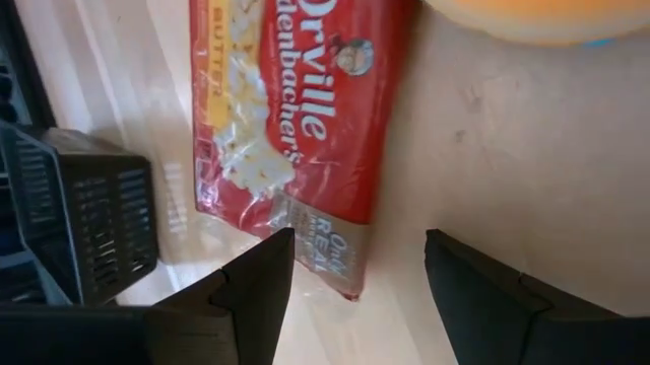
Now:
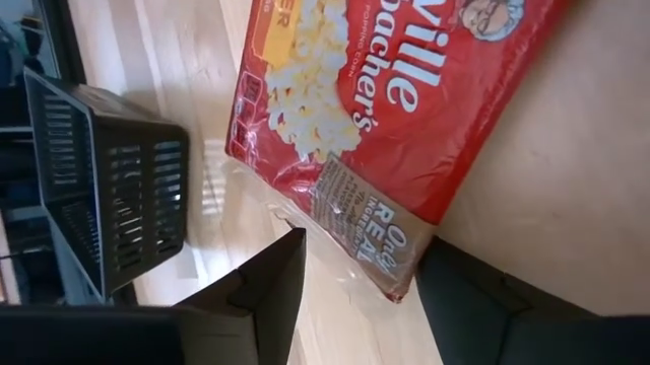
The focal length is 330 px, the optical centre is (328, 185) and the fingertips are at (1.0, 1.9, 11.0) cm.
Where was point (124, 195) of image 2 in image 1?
[95, 223]
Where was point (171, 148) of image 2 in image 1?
[134, 176]
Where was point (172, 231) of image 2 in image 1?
[144, 250]
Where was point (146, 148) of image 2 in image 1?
[111, 179]
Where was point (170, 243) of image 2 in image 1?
[144, 262]
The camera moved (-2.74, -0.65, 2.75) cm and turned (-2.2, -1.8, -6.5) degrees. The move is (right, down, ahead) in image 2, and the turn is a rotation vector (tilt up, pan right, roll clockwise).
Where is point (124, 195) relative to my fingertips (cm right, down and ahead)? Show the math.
Same point in image 1: (95, 223)
Lens distortion: small, but the shift is too small to rely on once the turn is undone
Depth by eye ≈ 18.0 cm
Right of the camera = (x - centre x) × depth / focal length = (124 - 328) × 18.0 / 330 = -11.1 cm
Down from the camera = (y - centre y) × depth / focal length = (195 - 185) × 18.0 / 330 = 0.5 cm
Offset = (right, down, depth) - fingertips = (-11.1, 0.5, 18.0) - (1.0, 1.9, 11.0) = (-12.1, -1.4, 7.0) cm
If I closed now, would that point be between the fingertips? no
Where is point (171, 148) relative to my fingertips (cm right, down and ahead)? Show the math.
Same point in image 1: (134, 176)
Lens distortion: small
With the camera's turn undone = (134, 176) rotated by (2.2, 1.8, 6.5) degrees = (150, 143)
Shift in x = 150 - 171 = -21 px
Pixels from centre = 150 - 328 = -178 px
Depth = (focal length × move right - pixels from centre × move ahead) / shift = (330 × (-2.74) - (-178) × 2.75) / (-21) = (-904.2 - (-489.5)) / (-21) = -414.7 / (-21) = 19.7 cm
Right of the camera = (x - centre x) × depth / focal length = (171 - 328) × 19.7 / 330 = -9.4 cm
Down from the camera = (y - centre y) × depth / focal length = (148 - 185) × 19.7 / 330 = -2.2 cm
Offset = (right, down, depth) - fingertips = (-9.4, -2.2, 19.7) - (1.0, 1.9, 11.0) = (-10.4, -4.1, 8.7) cm
If I closed now, would that point be between the fingertips? no
